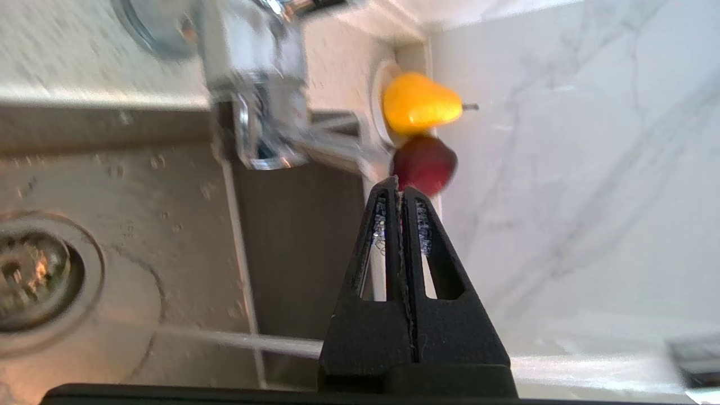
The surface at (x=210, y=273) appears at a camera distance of 18in.
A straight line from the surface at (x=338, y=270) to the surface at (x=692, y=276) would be 16in long.
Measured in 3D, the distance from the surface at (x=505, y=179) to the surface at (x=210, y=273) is 16in.
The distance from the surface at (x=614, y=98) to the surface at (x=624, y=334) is 11in.
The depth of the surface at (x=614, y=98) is 16in.
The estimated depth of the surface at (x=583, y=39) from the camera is 16in.
